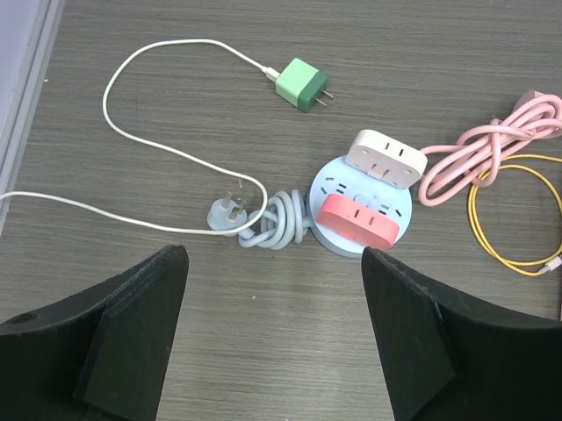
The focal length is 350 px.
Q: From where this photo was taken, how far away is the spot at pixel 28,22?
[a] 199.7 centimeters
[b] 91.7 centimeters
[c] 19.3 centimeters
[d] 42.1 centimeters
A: d
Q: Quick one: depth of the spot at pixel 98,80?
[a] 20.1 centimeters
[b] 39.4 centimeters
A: b
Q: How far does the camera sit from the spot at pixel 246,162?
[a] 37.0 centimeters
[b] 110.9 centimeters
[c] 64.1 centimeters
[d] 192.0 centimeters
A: a
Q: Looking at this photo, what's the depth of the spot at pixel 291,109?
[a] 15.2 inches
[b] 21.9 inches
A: a
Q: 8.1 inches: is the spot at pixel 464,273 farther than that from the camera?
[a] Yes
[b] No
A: a
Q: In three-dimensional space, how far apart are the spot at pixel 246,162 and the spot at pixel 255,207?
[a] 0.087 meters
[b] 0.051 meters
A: b
